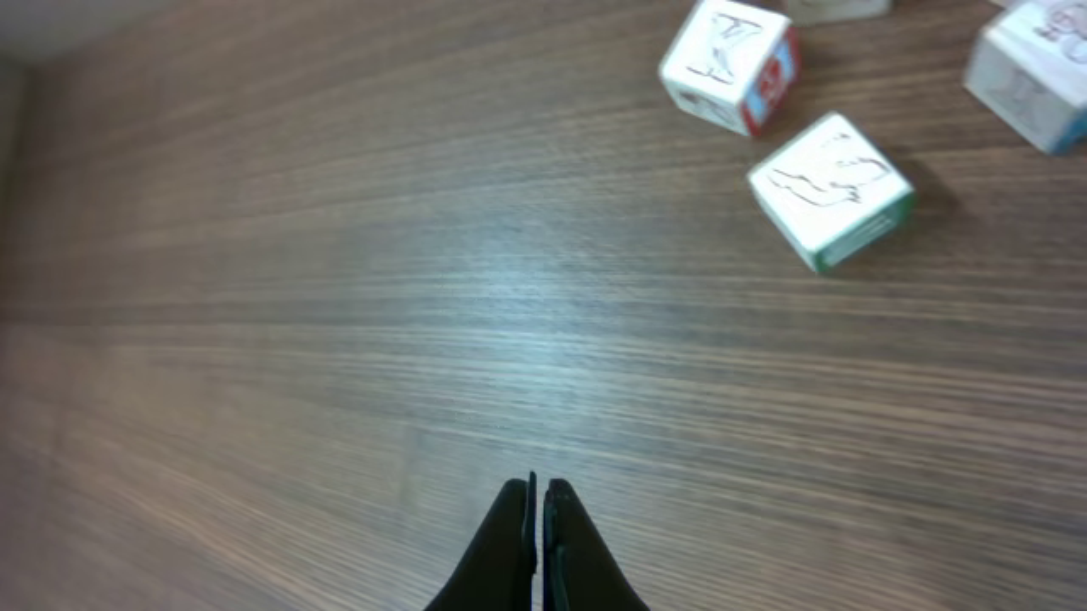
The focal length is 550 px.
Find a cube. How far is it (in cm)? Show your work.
Pixel: (833, 189)
Edges: (792, 139), (870, 241)
Size in pixels = √((870 − 792)² + (241 − 139)²) = 128 px
Physical size ≈ 3.8 cm
Depth = focal length × physical size / size in pixels = 550 × 3.8 / 128 = 16.3 cm
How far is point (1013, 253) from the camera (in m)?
0.154
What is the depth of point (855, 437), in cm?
16.7
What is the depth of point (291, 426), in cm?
29.5
